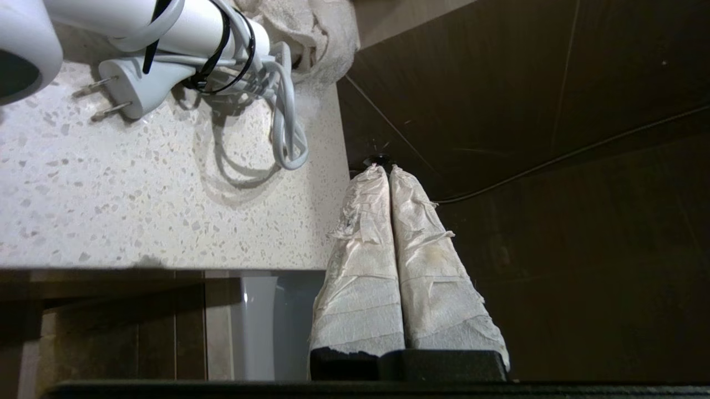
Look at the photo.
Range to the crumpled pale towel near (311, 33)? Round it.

~12 in

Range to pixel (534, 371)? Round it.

~42 in

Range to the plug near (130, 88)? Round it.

~7 in

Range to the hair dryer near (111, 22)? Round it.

~6 in

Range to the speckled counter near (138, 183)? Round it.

~7 in

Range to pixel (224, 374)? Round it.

~20 in

